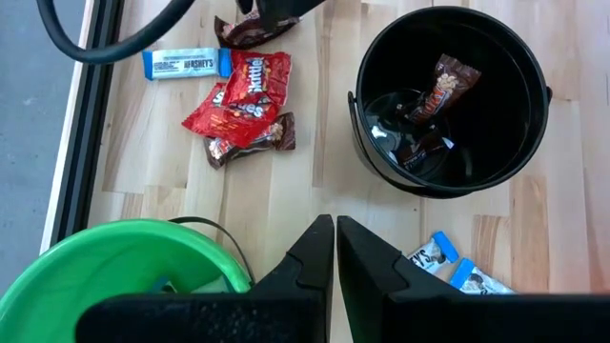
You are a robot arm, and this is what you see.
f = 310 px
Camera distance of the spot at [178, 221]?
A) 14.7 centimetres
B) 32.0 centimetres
B) 32.0 centimetres
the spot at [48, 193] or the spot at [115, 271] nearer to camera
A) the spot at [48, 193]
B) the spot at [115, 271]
B) the spot at [115, 271]
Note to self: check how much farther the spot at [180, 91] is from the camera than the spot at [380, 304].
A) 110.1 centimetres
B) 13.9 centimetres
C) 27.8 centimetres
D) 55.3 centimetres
C) 27.8 centimetres
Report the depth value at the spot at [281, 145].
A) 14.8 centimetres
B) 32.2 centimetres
B) 32.2 centimetres
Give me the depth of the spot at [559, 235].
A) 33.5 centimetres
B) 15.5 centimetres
A) 33.5 centimetres
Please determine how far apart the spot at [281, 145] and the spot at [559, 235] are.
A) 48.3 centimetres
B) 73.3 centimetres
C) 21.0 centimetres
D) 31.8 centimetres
D) 31.8 centimetres
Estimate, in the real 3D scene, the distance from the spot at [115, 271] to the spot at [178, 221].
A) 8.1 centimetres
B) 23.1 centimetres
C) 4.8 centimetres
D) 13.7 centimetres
A) 8.1 centimetres
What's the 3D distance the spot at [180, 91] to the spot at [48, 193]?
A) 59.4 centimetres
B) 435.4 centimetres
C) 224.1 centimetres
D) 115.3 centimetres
D) 115.3 centimetres
